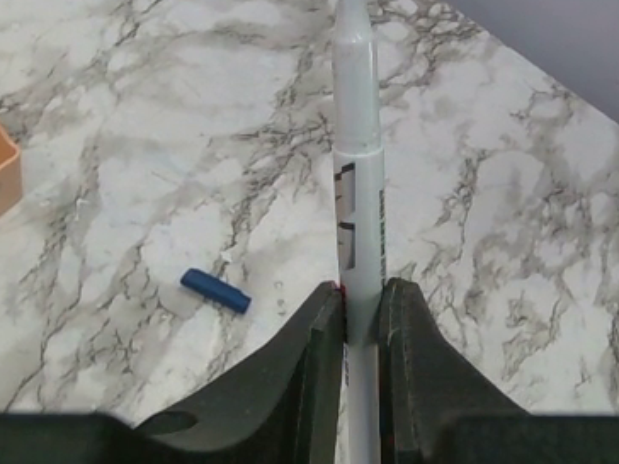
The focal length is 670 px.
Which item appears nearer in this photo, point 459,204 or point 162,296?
point 162,296

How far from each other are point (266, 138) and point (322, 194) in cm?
5.8

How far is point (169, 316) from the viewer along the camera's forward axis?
0.395 m

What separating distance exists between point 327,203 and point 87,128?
0.534 ft

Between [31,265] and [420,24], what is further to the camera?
[420,24]

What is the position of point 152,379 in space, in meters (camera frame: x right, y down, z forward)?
(-0.083, 0.079, 0.374)

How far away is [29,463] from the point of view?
3.4 centimetres

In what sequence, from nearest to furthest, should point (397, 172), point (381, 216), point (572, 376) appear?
point (381, 216) → point (572, 376) → point (397, 172)

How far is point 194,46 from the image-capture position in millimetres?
511

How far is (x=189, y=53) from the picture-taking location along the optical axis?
0.506m

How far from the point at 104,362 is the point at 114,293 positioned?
0.136 feet

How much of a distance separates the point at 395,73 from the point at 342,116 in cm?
45.9

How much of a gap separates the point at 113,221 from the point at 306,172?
13.7 cm

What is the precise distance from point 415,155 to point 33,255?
0.918 ft

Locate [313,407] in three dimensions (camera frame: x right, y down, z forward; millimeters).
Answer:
(1, 23, 87)

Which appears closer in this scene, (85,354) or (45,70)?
(85,354)

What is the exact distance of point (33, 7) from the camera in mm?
485

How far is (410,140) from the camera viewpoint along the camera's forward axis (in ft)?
1.736

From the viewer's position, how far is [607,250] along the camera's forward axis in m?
0.531

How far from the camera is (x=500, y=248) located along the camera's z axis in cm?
49.7

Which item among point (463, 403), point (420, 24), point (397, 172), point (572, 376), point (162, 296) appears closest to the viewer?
point (463, 403)

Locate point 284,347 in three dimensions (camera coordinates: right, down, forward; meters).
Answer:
(-0.004, 0.018, 0.105)

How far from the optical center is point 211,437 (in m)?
0.069
